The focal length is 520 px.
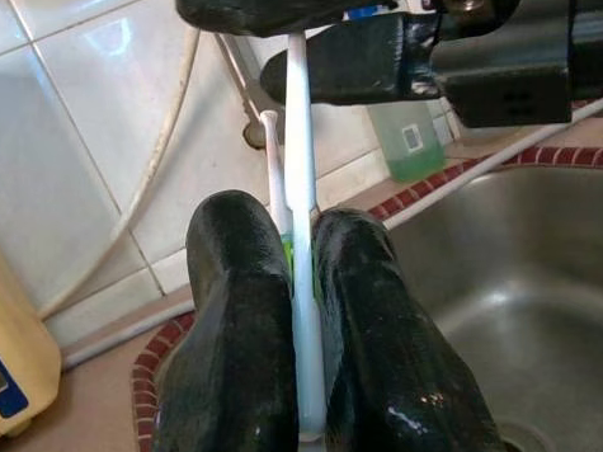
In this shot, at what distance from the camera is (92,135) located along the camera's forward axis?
0.47 m

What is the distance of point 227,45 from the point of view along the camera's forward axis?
1.577 ft

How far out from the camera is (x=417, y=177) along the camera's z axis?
1.772 feet

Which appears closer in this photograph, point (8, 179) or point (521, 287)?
point (8, 179)

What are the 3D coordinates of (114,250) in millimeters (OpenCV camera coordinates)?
(-181, 24, 485)

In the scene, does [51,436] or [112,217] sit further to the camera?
[112,217]

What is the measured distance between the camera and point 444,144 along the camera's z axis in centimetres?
61.3

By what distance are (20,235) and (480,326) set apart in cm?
45.0

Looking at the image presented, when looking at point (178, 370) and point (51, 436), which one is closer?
point (178, 370)

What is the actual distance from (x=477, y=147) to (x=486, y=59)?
18.89 inches

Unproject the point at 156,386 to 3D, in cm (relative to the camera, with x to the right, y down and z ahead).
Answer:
(-10.7, 11.9, 37.3)

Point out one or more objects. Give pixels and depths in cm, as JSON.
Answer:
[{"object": "sticks", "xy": [298, 131], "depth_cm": 12.0}]

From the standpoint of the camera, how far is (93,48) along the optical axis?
0.46 m

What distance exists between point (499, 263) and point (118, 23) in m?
0.44

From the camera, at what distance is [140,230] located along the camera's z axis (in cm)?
49.2

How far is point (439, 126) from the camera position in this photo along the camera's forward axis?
610 mm

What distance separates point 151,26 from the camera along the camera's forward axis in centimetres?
47.9

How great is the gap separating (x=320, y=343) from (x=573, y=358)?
450 mm
